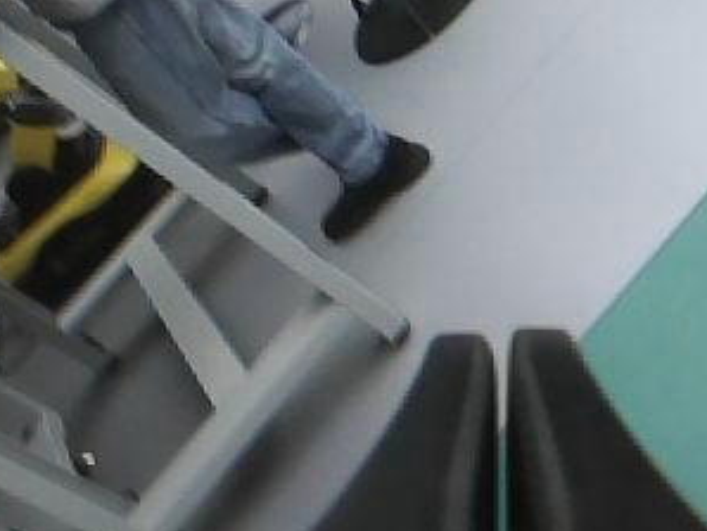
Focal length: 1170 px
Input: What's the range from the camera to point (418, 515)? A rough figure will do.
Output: About 9 centimetres.
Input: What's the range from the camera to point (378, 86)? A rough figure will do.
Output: About 276 centimetres.
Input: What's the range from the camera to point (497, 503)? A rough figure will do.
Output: About 11 centimetres.
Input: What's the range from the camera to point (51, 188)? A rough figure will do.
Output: About 338 centimetres.
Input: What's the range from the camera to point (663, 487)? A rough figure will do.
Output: About 9 centimetres.
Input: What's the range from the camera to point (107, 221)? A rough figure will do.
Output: About 329 centimetres.
